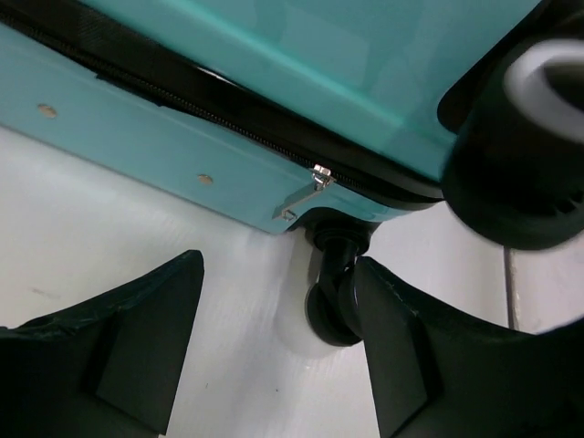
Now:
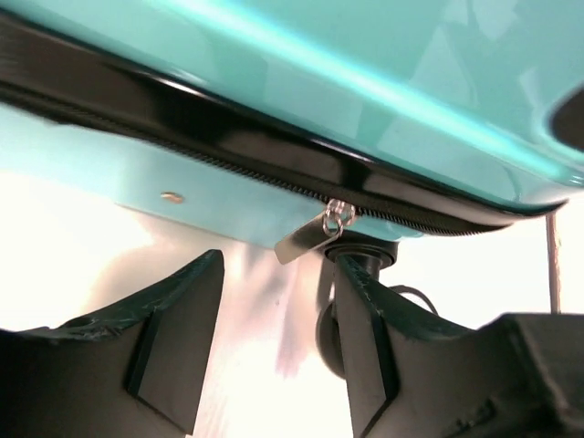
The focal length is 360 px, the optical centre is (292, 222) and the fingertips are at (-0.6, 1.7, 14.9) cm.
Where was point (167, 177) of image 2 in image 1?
[206, 161]
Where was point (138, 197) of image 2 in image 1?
[179, 181]
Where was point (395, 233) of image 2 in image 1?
[364, 209]
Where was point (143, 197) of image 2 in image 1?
[183, 180]
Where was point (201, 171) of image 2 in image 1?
[228, 152]
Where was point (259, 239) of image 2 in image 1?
[260, 221]
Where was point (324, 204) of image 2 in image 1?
[309, 173]
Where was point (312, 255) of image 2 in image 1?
[304, 242]
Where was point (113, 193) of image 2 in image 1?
[161, 178]
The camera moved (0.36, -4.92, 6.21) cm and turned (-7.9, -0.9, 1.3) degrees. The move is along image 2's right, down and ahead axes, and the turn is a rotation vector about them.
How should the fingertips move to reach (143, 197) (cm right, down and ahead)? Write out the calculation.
In image 1: (183, 180)
Lens distortion: small
Corrected for the turn = (183, 180) rotated by (7.9, 0.9, -1.3) degrees = (185, 131)
Shift in y = 131 - 197 = -66 px
Pixels from centre = 131 - 222 = -91 px
Depth = (focal length * move down - pixels from centre * move ahead) / shift = (360 * (-4.92) - (-91) * 6.21) / (-66) = (-1771.2 - (-565.11)) / (-66) = -1206.09 / (-66) = 18.3 cm
Right of the camera = (x - centre x) * depth / focal length = (143 - 292) * 18.3 / 360 = -7.6 cm
Down from the camera = (y - centre y) * depth / focal length = (197 - 222) * 18.3 / 360 = -1.3 cm
From the fingertips = (right, down, depth) - fingertips = (-7.6, -1.3, 18.3) - (-0.6, 1.7, 14.9) = (-7.0, -3.0, 3.4) cm
Between the fingers? no
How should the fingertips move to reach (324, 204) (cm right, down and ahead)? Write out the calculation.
In image 1: (309, 173)
Lens distortion: small
Corrected for the turn = (309, 173) rotated by (7.9, 0.9, -1.3) degrees = (314, 121)
Shift in y = 121 - 204 = -83 px
Pixels from centre = 121 - 222 = -101 px
Depth = (focal length * move down - pixels from centre * move ahead) / shift = (360 * (-4.92) - (-101) * 6.21) / (-83) = (-1771.2 - (-627.21)) / (-83) = -1143.99 / (-83) = 13.8 cm
Right of the camera = (x - centre x) * depth / focal length = (324 - 292) * 13.8 / 360 = 1.2 cm
Down from the camera = (y - centre y) * depth / focal length = (204 - 222) * 13.8 / 360 = -0.7 cm
From the fingertips = (right, down, depth) - fingertips = (1.2, -0.7, 13.8) - (-0.6, 1.7, 14.9) = (1.8, -2.4, -1.1) cm
Between the fingers? no
